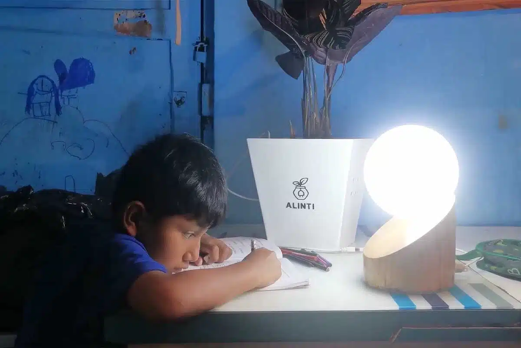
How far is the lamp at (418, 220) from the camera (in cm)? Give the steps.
Endpoints: (413, 124), (413, 292)
Real size ≈ 27.2 cm
Apparent size = 292 − 124 = 168 px
Focal length ≈ 440 px
Depth = focal length × real size / apparent size = 440 × 27.2 / 168 = 71.2 cm
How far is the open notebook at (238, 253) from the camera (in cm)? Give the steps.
Endpoints: (185, 269), (309, 284)
Real size ≈ 22.5 cm
Apparent size = √((309 − 185)² + (284 − 269)²) = 125 px
Depth = focal length × real size / apparent size = 440 × 22.5 / 125 = 79.2 cm
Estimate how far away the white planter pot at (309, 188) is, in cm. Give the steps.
Endpoints: (247, 142), (373, 142)
Real size ≈ 25.4 cm
Apparent size = 373 − 247 = 126 px
Depth = focal length × real size / apparent size = 440 × 25.4 / 126 = 88.7 cm
